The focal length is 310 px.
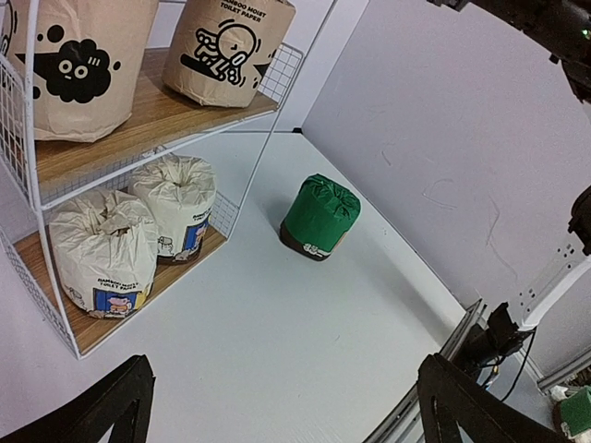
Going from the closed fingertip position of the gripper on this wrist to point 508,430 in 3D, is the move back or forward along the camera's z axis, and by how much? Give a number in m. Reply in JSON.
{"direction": "back", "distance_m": 0.046}

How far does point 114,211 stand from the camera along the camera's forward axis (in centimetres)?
29.5

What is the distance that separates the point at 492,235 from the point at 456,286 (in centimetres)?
15.9

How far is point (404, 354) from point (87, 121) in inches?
22.03

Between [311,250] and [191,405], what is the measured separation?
33.3 centimetres

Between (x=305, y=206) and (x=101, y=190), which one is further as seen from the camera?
(x=305, y=206)

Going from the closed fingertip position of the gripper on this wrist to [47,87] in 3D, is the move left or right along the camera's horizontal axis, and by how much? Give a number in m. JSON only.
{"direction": "left", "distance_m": 0.137}

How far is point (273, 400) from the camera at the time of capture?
354mm

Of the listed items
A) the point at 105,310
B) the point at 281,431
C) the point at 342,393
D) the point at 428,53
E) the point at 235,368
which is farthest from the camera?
the point at 428,53

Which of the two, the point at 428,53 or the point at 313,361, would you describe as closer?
the point at 313,361

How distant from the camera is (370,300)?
55.9 centimetres

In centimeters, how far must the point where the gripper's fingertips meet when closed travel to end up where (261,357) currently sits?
33.2

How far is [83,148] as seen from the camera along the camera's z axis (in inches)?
7.10

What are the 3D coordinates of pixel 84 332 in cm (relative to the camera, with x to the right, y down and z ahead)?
(-23.7, 13.6, 29.8)

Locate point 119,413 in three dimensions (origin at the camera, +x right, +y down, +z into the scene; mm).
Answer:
(-48, 57, 69)

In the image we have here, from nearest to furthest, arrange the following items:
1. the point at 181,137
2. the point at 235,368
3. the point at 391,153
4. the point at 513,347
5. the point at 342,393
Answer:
1. the point at 181,137
2. the point at 235,368
3. the point at 342,393
4. the point at 513,347
5. the point at 391,153

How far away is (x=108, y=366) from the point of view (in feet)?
0.97

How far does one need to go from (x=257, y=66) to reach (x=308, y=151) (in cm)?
63.2

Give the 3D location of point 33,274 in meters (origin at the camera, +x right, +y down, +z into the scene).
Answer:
(-0.326, 0.075, 0.309)

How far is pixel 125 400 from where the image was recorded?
7.3cm

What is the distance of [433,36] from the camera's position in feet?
2.12

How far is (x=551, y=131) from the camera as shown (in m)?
0.49

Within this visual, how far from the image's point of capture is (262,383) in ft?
1.20

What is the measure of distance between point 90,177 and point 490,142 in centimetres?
75.0

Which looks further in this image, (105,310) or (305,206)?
(305,206)

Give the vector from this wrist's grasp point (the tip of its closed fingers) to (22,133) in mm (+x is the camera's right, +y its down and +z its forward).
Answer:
(-143, -98, 31)

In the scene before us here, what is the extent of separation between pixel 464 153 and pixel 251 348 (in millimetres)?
631
